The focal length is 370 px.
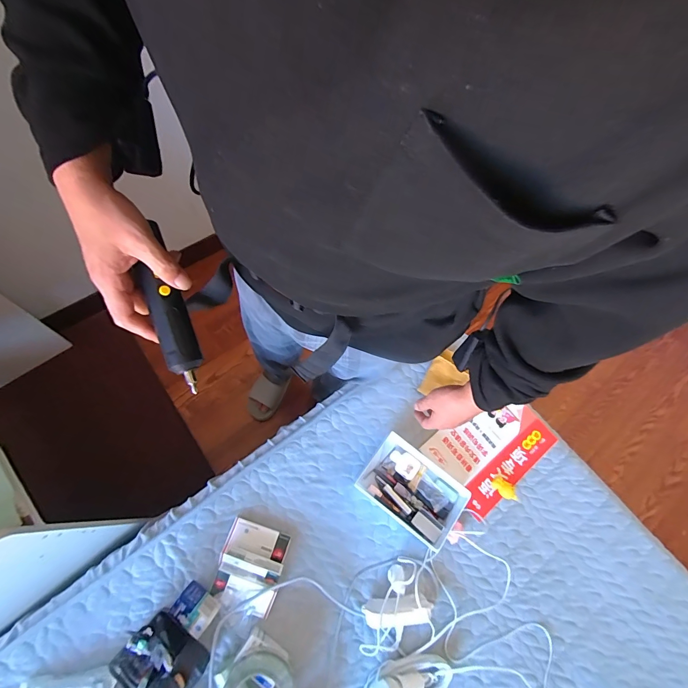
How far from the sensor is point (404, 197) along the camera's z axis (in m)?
0.207

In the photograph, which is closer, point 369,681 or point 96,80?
point 96,80

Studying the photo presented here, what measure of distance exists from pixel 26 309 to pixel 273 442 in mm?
1032

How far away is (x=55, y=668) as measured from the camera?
0.674m

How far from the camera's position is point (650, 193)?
0.560 feet

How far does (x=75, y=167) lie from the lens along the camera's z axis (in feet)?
1.094

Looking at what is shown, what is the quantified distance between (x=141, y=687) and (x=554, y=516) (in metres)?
0.875

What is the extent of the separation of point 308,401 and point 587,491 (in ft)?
2.669

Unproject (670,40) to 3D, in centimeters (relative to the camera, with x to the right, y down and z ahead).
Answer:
(12.4, -11.5, 13.5)

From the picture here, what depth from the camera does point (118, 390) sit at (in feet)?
4.662

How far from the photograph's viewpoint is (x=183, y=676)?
63.9 cm

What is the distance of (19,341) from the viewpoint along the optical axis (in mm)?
1179

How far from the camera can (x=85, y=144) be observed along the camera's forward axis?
0.340 m

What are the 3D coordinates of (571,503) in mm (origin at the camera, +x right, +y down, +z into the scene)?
(543, 382, 862)

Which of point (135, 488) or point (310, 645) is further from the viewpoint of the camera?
point (135, 488)

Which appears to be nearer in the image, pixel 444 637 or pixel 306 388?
pixel 444 637

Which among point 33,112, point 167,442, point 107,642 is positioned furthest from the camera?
point 167,442

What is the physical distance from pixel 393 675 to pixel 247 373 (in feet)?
3.249

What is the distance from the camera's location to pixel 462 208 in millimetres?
186

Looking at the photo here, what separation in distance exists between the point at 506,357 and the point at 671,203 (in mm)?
277

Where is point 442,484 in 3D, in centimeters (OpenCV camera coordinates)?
(22.8, 32.3, 83.5)

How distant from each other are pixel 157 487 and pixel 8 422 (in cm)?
51.1

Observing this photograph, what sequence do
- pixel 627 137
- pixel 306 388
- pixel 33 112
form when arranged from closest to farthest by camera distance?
1. pixel 627 137
2. pixel 33 112
3. pixel 306 388
